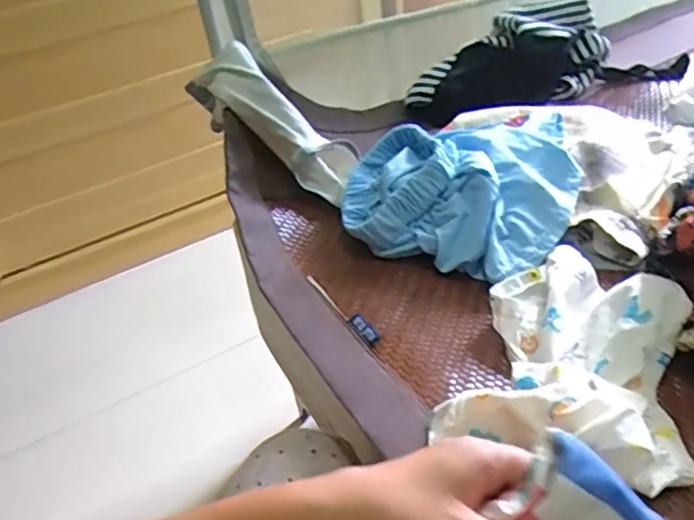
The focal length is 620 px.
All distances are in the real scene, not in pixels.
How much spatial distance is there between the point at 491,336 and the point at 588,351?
0.081 meters

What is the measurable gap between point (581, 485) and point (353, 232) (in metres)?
0.363

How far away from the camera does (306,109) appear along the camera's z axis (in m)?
0.810

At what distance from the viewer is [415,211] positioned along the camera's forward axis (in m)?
0.602

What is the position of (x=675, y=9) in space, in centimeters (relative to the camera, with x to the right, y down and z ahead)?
(58.4, -44.5, 107.8)

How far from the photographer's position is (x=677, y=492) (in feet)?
1.283

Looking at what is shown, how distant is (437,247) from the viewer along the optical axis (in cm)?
58.1

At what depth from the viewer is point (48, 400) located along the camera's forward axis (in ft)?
4.363

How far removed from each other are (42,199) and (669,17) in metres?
1.214

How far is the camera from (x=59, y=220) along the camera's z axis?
1275mm

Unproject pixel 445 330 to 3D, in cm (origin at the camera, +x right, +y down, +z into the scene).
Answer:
(8.6, 6.2, 53.3)

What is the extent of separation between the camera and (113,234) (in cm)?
135.5

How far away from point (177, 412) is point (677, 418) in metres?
0.907

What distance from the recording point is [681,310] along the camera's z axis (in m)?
0.455

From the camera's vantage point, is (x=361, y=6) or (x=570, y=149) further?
(x=361, y=6)

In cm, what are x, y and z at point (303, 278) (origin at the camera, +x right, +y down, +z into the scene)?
(-4.3, 1.8, 60.9)

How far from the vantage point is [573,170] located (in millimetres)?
610

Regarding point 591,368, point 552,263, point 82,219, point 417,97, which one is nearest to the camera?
point 591,368

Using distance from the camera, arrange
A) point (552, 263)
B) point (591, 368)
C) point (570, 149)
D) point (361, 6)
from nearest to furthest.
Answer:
point (591, 368) < point (552, 263) < point (570, 149) < point (361, 6)

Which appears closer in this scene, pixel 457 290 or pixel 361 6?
pixel 457 290

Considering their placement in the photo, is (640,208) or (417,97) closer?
(640,208)

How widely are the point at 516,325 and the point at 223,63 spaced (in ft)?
1.288

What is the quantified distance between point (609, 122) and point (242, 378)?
0.768 meters
